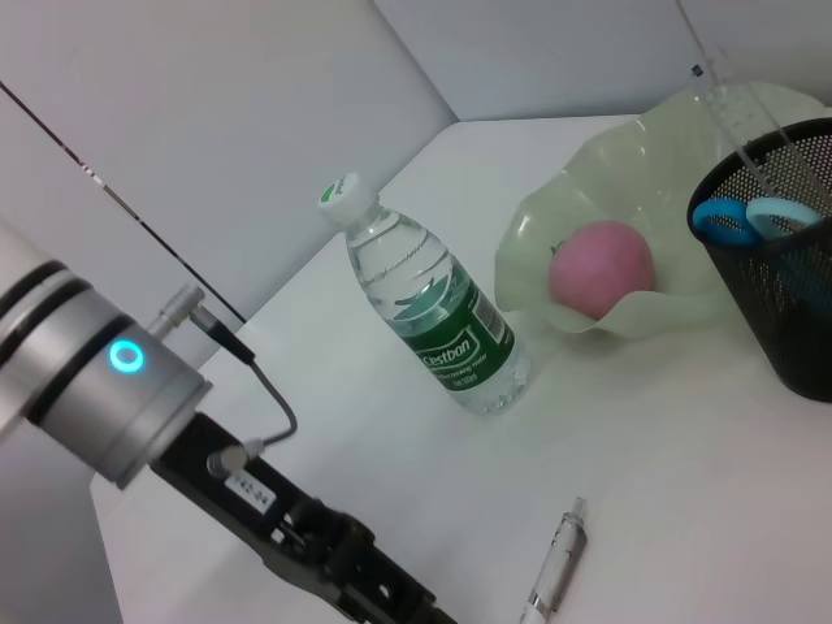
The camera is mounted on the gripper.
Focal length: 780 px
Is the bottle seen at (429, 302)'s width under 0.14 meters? Yes
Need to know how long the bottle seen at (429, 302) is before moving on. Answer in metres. Probably 0.181 meters.
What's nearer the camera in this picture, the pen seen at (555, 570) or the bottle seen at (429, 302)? It's the pen.
